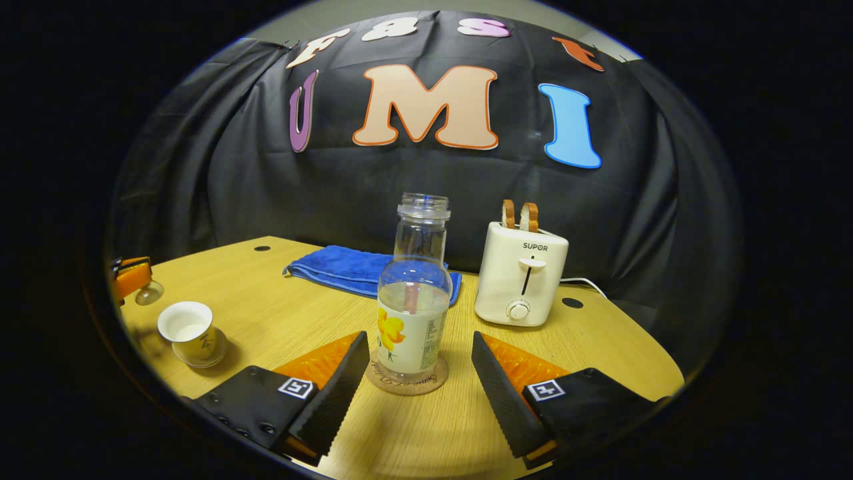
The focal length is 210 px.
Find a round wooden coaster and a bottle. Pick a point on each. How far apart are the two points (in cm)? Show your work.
Round wooden coaster: pixel (401, 389), depth ~ 14.1 cm
Bottle: pixel (416, 284), depth ~ 12.7 cm
Offset across the image ~ 11.1 cm
Depth offset = 14.1 - 12.7 = 1.4 cm
Straight-line distance = sqrt(offset across the image**2 + depth offset**2) = sqrt(11.1**2 + 1.4**2) = 11.2 cm
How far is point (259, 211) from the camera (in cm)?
56.2
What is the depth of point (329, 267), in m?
0.38
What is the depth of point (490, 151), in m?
0.38
